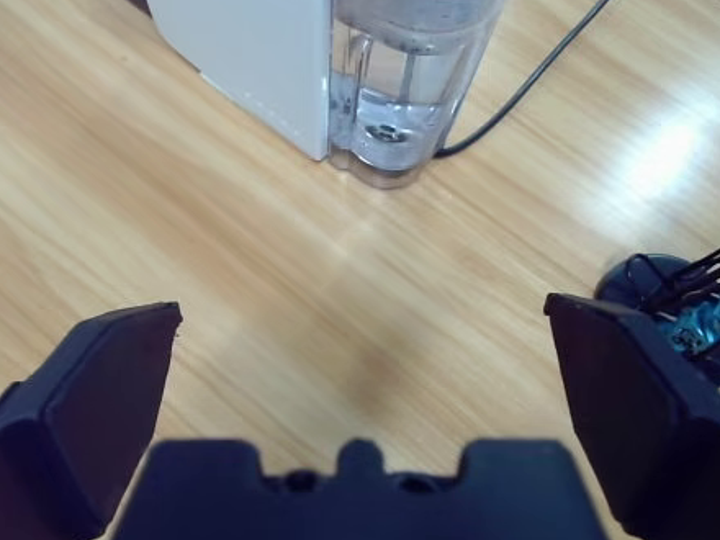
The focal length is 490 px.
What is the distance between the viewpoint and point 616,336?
0.312 ft

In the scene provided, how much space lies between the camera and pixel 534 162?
41.1 cm

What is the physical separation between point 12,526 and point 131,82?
0.406 meters

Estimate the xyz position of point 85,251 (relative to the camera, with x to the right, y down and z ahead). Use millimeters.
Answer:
(-194, -13, 347)

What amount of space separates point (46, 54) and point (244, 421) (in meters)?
0.339

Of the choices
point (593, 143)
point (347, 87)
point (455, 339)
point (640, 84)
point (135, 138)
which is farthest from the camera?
point (640, 84)

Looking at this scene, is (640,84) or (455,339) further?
(640,84)

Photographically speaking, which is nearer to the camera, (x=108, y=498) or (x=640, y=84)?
(x=108, y=498)

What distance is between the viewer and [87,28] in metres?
0.425

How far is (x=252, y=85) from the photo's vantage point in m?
0.372

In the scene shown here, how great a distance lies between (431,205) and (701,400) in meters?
0.319

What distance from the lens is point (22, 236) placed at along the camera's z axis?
1.140 feet

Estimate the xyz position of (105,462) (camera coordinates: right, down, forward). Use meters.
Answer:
(-0.049, 0.037, 0.089)

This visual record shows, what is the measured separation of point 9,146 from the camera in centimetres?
37.5

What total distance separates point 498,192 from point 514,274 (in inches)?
2.78

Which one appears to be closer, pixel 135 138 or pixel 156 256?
pixel 156 256

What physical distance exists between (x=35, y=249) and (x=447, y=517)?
1.246 ft

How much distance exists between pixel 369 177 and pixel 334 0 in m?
0.133

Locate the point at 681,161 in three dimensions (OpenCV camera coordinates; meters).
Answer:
(0.272, -0.091, 0.424)

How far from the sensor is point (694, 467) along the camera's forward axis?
7.5 cm

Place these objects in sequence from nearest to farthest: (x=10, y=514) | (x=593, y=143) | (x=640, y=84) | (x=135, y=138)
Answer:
(x=10, y=514) < (x=135, y=138) < (x=593, y=143) < (x=640, y=84)

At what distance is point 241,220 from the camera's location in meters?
0.368

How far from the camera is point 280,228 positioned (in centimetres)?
36.8
